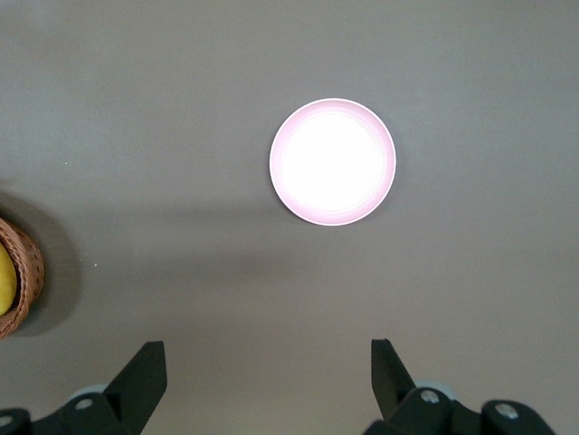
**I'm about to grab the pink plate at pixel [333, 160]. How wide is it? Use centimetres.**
20.3cm

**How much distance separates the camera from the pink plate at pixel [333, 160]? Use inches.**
22.3in

